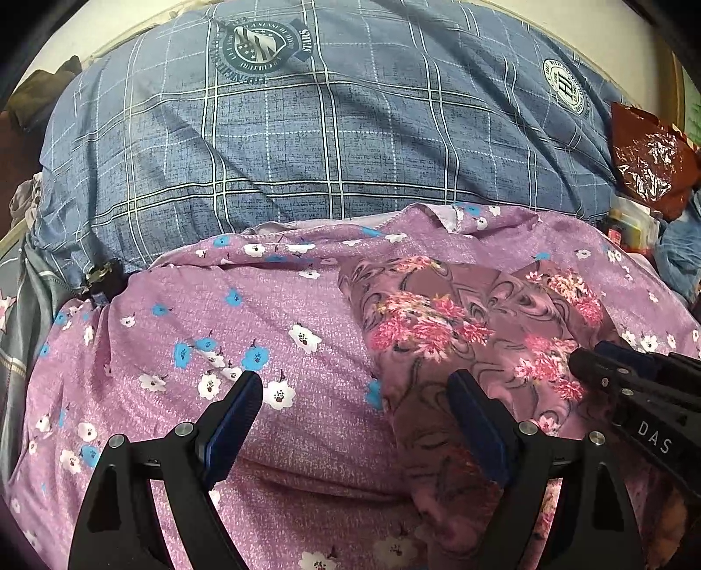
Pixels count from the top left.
Question: Please tell me the depth of the spot at x=161, y=251 as seen from the camera. Reply in plain English.
Answer: 31.3 cm.

Question: Order the spot at x=307, y=497 and the blue plaid bedding at x=306, y=140 by distance to the camera: which is closest? Reply in plain English.
Answer: The spot at x=307, y=497 sits closer.

Question: Estimate the distance between the camera and the spot at x=194, y=460. Reply in plain English.
Answer: I'd estimate 5.8 cm.

Question: Taking depth into account, what's the distance between the blue plaid bedding at x=306, y=140 and the spot at x=533, y=387? Reply in plain English.
Answer: About 33.4 cm apart.

Question: For my depth test, please say which of the spot at x=124, y=228 and the spot at x=533, y=387 is the farther object. Reply in plain English.
Answer: I'd go with the spot at x=124, y=228.

Question: What's farther from the viewpoint: the spot at x=119, y=305 or the spot at x=211, y=178? Reply in plain English.
Answer: That would be the spot at x=211, y=178.

